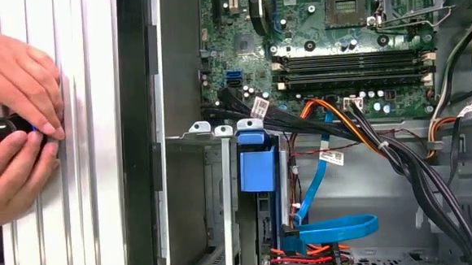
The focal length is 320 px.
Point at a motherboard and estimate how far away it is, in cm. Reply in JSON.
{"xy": [294, 33], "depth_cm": 34.6}
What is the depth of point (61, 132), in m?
0.399
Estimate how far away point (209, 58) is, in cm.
35.5
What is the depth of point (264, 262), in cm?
20.9
